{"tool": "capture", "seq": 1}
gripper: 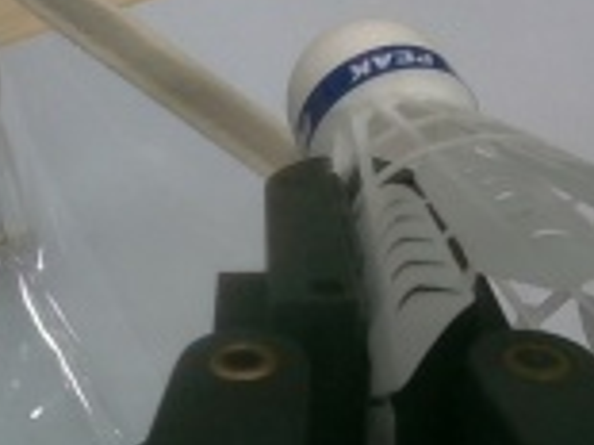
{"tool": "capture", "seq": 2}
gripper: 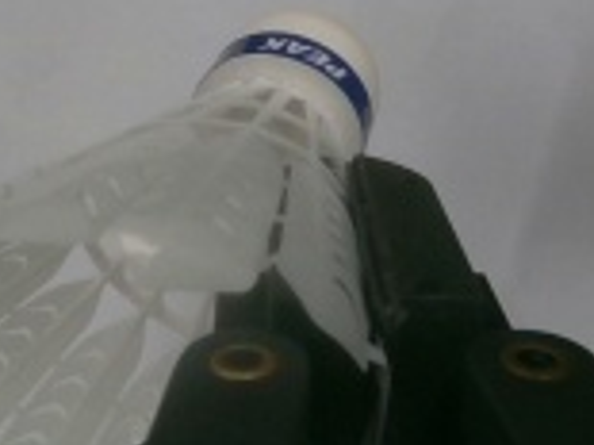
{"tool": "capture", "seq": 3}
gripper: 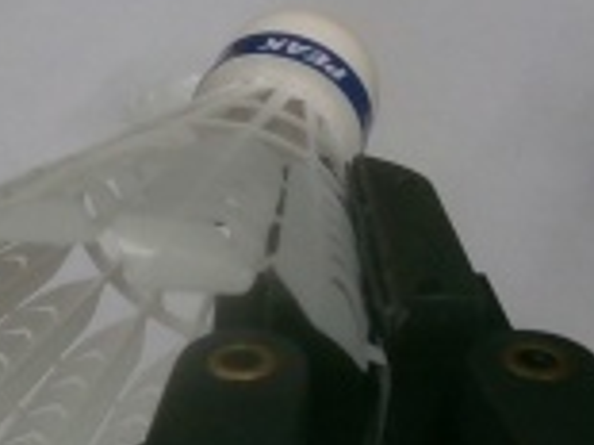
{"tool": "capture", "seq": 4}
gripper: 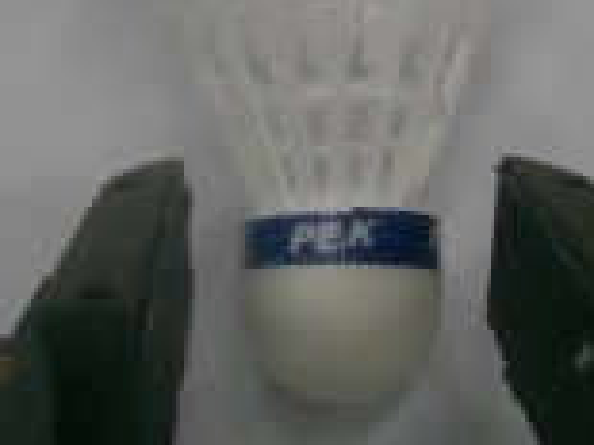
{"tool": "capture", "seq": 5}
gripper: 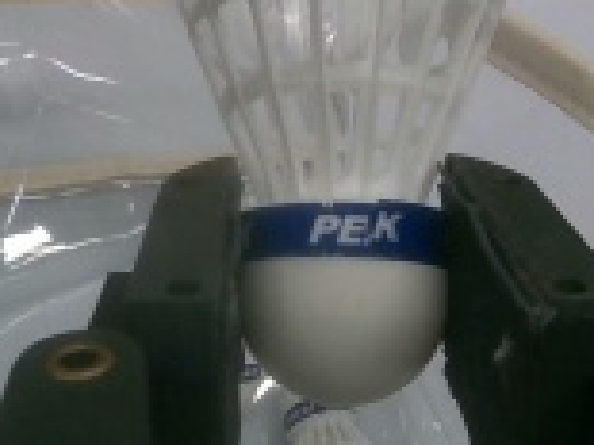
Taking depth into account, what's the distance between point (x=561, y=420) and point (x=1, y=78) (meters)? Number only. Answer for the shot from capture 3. 0.360
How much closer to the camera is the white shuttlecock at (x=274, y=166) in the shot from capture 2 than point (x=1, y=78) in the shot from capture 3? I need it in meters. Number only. 0.273
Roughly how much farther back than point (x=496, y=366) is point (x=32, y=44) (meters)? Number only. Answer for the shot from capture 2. 0.181
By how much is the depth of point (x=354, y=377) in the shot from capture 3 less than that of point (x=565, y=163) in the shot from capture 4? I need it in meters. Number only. 0.059
